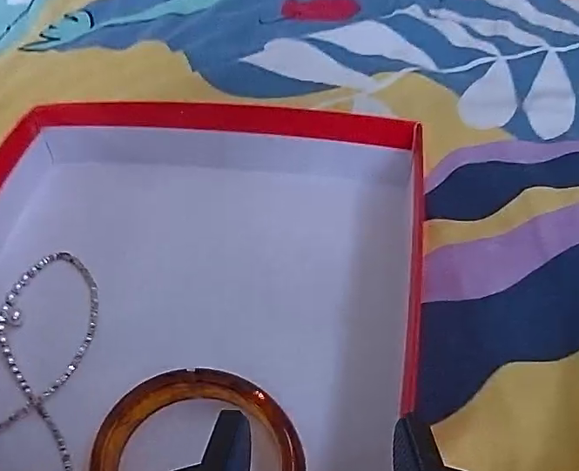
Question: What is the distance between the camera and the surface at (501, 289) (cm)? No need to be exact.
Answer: ~21 cm

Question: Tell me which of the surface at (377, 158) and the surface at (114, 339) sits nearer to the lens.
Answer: The surface at (114, 339)

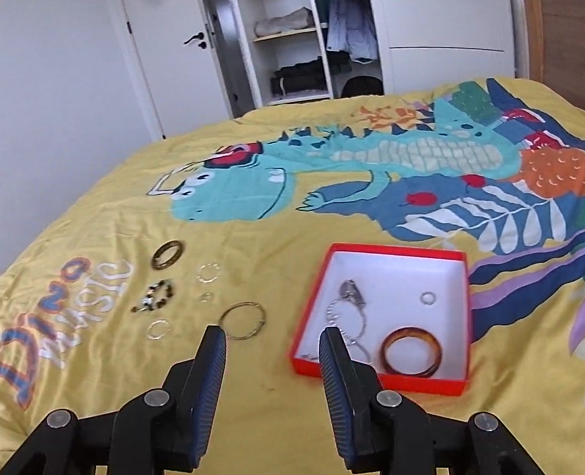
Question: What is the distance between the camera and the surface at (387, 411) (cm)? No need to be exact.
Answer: ~7 cm

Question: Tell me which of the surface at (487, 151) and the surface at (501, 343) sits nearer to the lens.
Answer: The surface at (501, 343)

